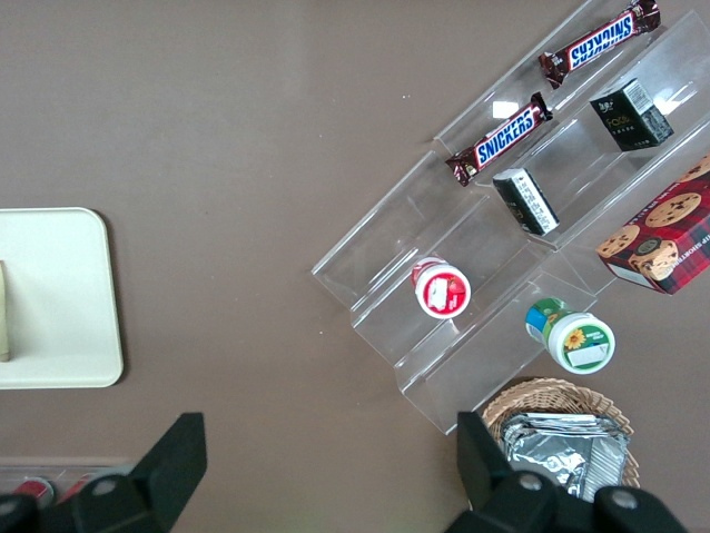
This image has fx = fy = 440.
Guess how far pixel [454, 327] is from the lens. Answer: 541mm
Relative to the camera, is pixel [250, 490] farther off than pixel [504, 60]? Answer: yes
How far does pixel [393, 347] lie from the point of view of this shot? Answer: 602mm
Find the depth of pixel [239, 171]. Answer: 592mm
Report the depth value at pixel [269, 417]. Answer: 651mm
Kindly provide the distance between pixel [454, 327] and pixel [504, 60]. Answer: 345mm
